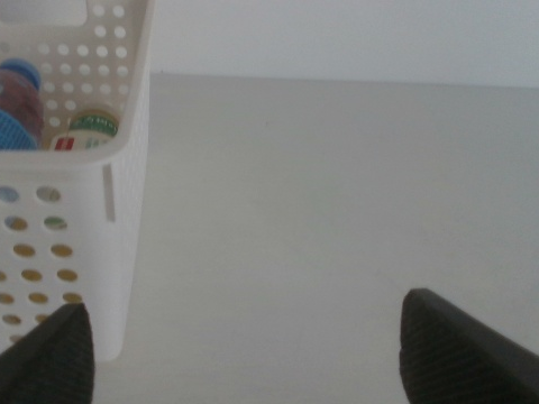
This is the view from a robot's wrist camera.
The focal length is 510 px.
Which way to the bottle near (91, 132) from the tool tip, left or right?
Left, judging by the image.
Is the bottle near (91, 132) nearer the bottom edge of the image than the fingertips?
No.
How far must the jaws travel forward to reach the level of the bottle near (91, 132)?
Roughly 24.2 centimetres.
